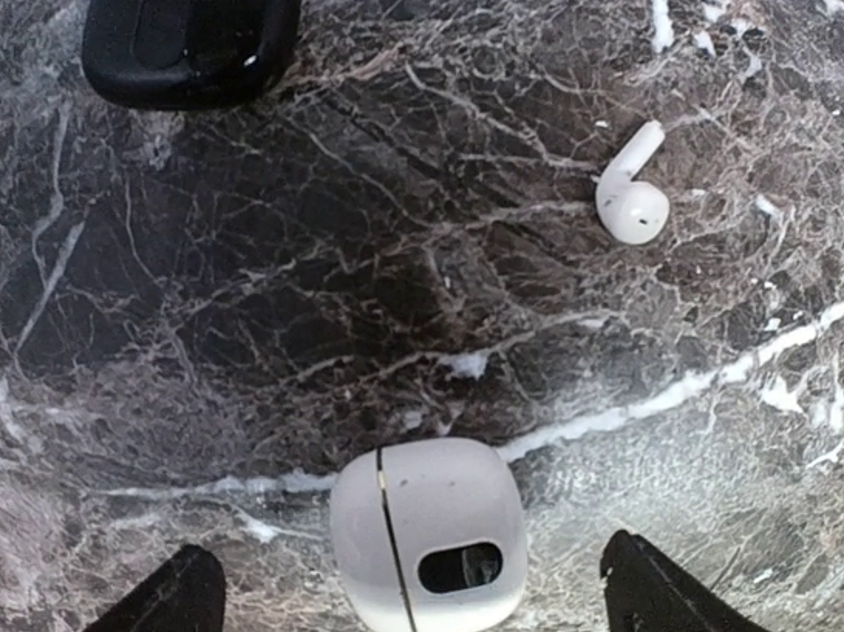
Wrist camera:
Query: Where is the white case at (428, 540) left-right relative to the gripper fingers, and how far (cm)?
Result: right: 0.3 cm
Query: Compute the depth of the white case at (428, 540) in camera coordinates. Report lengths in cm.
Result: 10.5 cm
